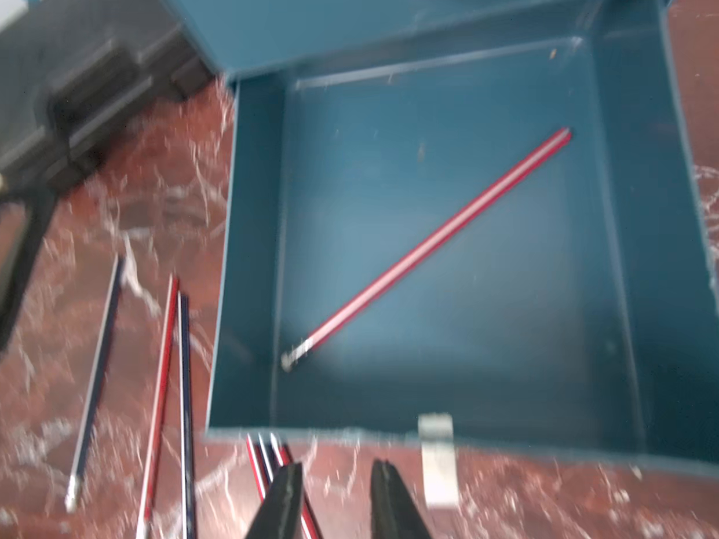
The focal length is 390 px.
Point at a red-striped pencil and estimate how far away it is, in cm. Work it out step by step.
Position in the image: (561, 137)
Endpoints: (281, 366), (569, 129)
Apparent size = sqrt((569 - 281)^2 + (366 - 129)^2) = 373 px
Actual size ≈ 19.1 cm
Depth = focal length * actual size / apparent size = 390 * 19.1 / 373 = 20.0 cm
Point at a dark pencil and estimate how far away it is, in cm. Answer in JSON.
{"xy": [117, 270], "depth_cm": 35.8}
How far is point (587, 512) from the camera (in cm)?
22.1
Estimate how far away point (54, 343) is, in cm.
35.2
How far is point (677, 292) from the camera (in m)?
0.146
